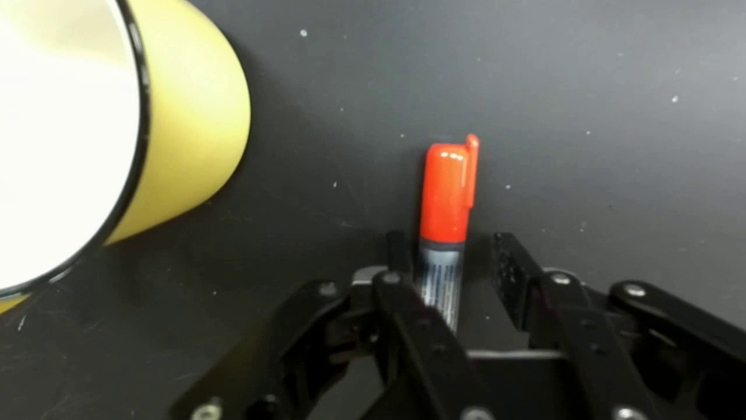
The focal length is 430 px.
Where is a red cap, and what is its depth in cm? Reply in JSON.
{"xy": [449, 185], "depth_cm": 15.8}
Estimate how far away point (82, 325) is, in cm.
19.5
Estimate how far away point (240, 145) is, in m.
0.162
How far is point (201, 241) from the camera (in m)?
0.185
